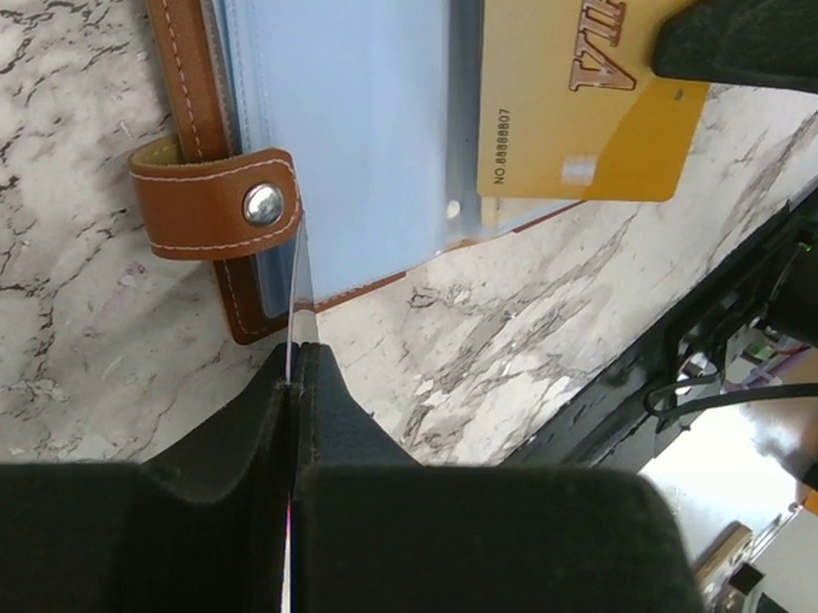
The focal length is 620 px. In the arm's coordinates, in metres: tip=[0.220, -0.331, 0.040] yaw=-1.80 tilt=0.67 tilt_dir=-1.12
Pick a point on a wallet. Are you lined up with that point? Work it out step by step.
Wallet: pixel (315, 24)
Where the gripper would land, going straight down: (250, 310)
Error right in the image ≈ 0.015 m
Error up in the image ≈ 0.072 m
Image right, in the arm's axes = (cos(yaw), sin(yaw)) = (cos(-1.80), sin(-1.80)) = (-0.227, -0.974)
Image up, in the arm's axes = (-sin(yaw), cos(yaw)) = (0.974, -0.227)
Move = error right * image right + error up * image up = 0.015 * (-0.227, -0.974) + 0.072 * (0.974, -0.227) = (0.067, -0.031) m
Target = tip + move = (0.220, -0.331) + (0.067, -0.031) = (0.287, -0.362) m
Length of the move = sqrt(0.067^2 + (-0.031)^2) = 0.074 m
Lined up (within 0.02 m)? 0.074 >= 0.02, so no
